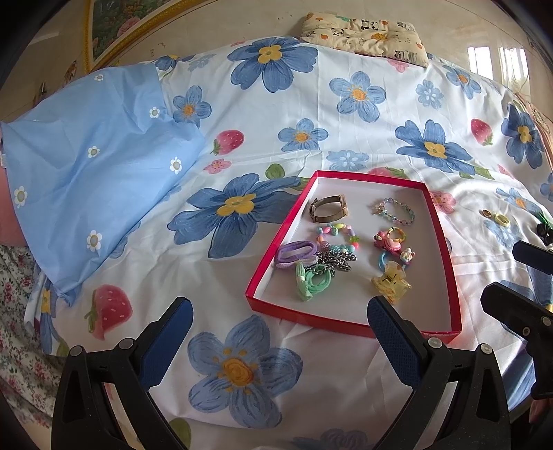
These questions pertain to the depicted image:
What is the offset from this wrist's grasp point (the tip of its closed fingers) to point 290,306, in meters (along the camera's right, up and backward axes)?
(0.011, -0.037, -0.081)

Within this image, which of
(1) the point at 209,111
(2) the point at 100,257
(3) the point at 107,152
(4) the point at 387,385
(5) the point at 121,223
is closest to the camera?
(4) the point at 387,385

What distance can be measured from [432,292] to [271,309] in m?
0.178

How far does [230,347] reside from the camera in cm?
20.5

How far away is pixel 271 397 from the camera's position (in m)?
0.159

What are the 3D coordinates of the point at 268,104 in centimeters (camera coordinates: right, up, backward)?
(-3.6, 40.9, -56.6)

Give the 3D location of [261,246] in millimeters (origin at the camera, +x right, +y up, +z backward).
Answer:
(-26, -13, -298)

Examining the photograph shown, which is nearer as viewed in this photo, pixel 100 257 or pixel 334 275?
pixel 334 275

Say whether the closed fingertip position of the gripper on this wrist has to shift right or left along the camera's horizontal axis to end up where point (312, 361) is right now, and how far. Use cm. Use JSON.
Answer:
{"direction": "right", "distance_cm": 2.9}

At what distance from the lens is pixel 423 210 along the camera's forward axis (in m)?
0.293

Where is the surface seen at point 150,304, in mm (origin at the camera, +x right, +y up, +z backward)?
(-189, -98, -257)

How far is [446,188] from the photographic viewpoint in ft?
1.160

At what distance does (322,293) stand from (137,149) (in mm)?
621

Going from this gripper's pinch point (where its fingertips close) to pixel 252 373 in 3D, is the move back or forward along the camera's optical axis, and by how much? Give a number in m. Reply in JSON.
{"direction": "forward", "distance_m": 0.050}

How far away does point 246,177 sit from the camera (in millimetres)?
517

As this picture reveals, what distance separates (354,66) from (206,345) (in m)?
0.760

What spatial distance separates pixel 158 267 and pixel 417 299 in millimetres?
371

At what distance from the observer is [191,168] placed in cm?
60.7

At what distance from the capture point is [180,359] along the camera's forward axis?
0.683ft

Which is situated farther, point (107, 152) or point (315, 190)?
point (107, 152)

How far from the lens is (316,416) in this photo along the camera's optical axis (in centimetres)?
13.2

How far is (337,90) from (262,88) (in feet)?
0.748

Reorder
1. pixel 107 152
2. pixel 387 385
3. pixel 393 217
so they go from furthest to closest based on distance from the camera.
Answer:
pixel 107 152 → pixel 393 217 → pixel 387 385

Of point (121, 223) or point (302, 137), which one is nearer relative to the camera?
point (121, 223)

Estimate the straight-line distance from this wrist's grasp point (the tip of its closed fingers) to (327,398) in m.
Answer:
0.108

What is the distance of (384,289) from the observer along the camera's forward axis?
7.44 inches

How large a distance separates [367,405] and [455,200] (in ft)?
1.341
